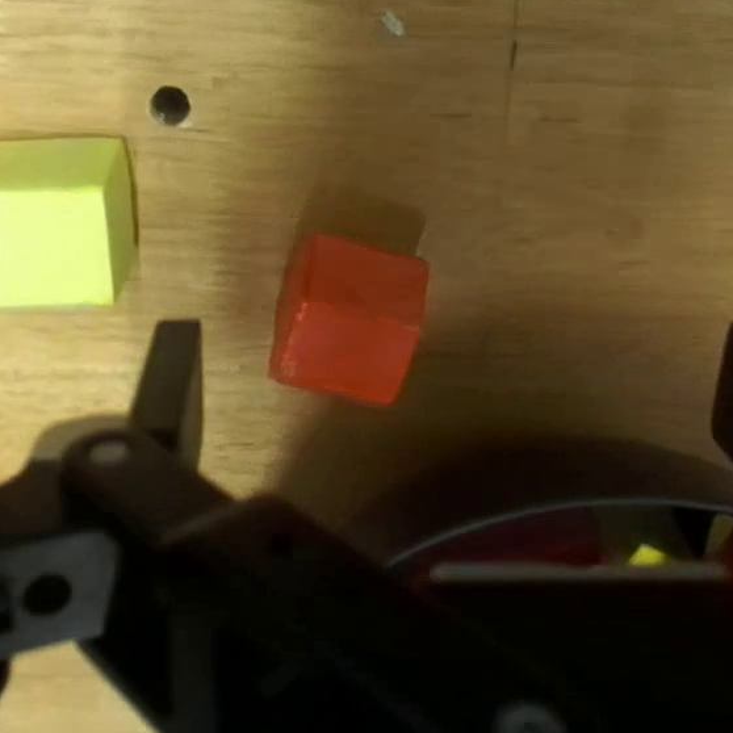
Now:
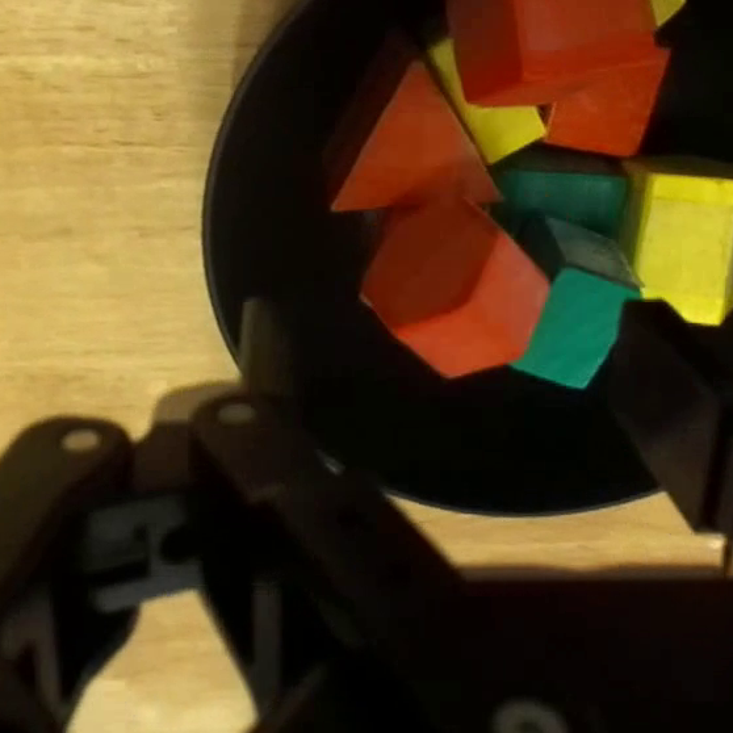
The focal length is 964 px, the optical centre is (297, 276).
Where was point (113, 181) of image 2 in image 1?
hidden
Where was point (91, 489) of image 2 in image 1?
on the gripper
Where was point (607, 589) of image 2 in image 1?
on the gripper
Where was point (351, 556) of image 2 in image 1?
on the gripper
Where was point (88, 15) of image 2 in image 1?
hidden
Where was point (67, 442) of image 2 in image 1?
on the gripper
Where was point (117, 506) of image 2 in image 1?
on the gripper
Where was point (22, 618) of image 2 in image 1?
on the gripper
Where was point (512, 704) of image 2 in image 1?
on the gripper
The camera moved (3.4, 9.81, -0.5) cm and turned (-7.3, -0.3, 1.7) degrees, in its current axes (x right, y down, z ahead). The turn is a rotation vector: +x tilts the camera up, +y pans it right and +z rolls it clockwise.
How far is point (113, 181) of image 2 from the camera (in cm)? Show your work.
Match in image 1: hidden, so can't triangulate
Estimated depth ≈ 29.9 cm
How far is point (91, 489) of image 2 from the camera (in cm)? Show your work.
Match in image 1: it moves with the camera, so can't triangulate
Estimated depth ≈ 10.6 cm
